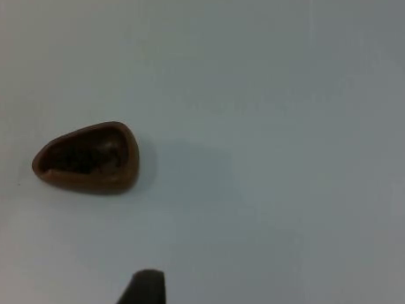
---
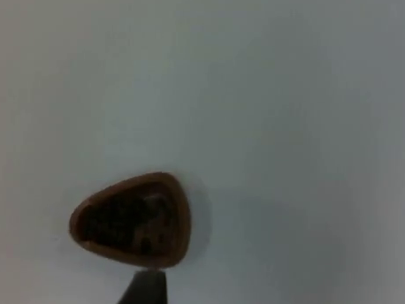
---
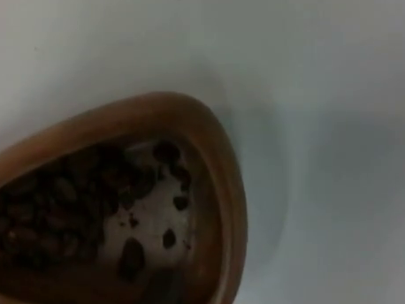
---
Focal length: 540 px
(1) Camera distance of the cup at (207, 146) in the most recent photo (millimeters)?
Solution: 162 millimetres
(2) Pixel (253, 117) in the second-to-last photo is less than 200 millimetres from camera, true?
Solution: no
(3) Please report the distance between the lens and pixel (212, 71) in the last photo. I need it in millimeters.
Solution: 180 millimetres
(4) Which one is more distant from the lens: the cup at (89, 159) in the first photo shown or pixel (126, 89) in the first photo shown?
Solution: pixel (126, 89) in the first photo shown
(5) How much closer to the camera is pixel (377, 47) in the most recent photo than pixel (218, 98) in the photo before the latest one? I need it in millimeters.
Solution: 299 millimetres
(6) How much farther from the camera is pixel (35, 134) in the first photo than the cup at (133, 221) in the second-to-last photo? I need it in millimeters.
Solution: 90 millimetres
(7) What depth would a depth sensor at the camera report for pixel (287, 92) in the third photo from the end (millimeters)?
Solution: 578 millimetres
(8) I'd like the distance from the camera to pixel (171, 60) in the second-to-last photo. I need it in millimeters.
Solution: 496 millimetres
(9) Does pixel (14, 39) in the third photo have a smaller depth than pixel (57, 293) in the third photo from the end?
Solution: yes
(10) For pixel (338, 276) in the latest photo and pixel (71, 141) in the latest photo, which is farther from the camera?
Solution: pixel (338, 276) in the latest photo
